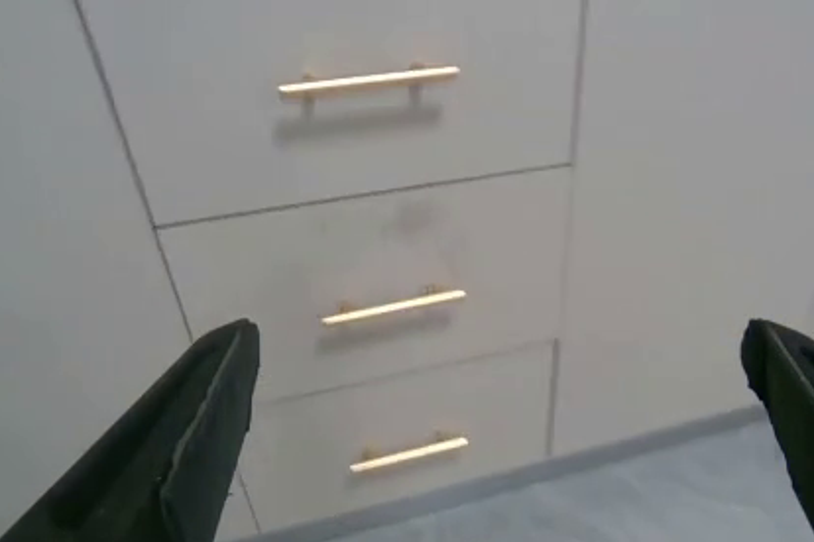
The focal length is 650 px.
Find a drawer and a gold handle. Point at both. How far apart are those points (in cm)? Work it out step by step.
Drawer: pixel (238, 150), depth ~ 57.7 cm
Gold handle: pixel (449, 442), depth ~ 90.0 cm
Gap across the image ~ 36.1 cm
Depth gap = 90.0 - 57.7 = 32.3 cm
Total distance = sqrt(gap across the image**2 + depth gap**2) = sqrt(36.1**2 + 32.3**2) = 48.4 cm
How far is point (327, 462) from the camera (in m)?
0.847
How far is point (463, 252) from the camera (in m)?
0.725
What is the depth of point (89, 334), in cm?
63.1
